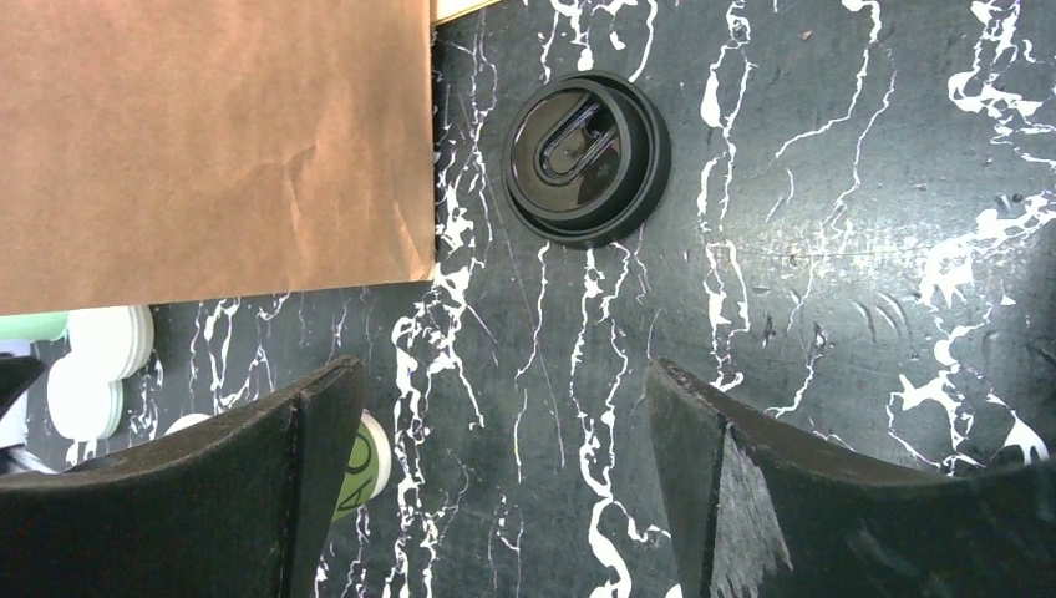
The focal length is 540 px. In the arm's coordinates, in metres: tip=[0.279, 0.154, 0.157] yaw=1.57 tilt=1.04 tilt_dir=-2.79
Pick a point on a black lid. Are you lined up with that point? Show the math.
Black lid: at (588, 143)
Going straight down, the gripper lands at: (655, 354)
Offset right in the picture ≈ -0.021 m
Offset up in the picture ≈ 0.103 m
Picture right, in the arm's axes = (cos(yaw), sin(yaw)) = (cos(1.57), sin(1.57)) = (0.001, 1.000)
Picture up, in the arm's axes = (-sin(yaw), cos(yaw)) = (-1.000, 0.001)
Move = offset right × picture right + offset up × picture up = -0.021 × (0.001, 1.000) + 0.103 × (-1.000, 0.001) = (-0.103, -0.021) m
Target = tip + move = (0.279, 0.154) + (-0.103, -0.021) = (0.176, 0.133) m
Distance to move = √((-0.103)² + (-0.021)²) = 0.105 m
Lined up (within 0.02 m)? 0.105 ≥ 0.02, so no
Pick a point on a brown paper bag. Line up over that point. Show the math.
Brown paper bag: at (218, 121)
Going straight down, the gripper lands at: (655, 354)
Offset right in the picture ≈ -0.129 m
Offset up in the picture ≈ 0.096 m
Picture right, in the arm's axes = (cos(yaw), sin(yaw)) = (cos(1.57), sin(1.57)) = (0.001, 1.000)
Picture up, in the arm's axes = (-sin(yaw), cos(yaw)) = (-1.000, 0.001)
Move = offset right × picture right + offset up × picture up = -0.129 × (0.001, 1.000) + 0.096 × (-1.000, 0.001) = (-0.096, -0.129) m
Target = tip + move = (0.279, 0.154) + (-0.096, -0.129) = (0.183, 0.025) m
Distance to move = √((-0.096)² + (-0.129)²) = 0.161 m
Lined up before the move (within 0.02 m)? 0.161 ≥ 0.02, so no
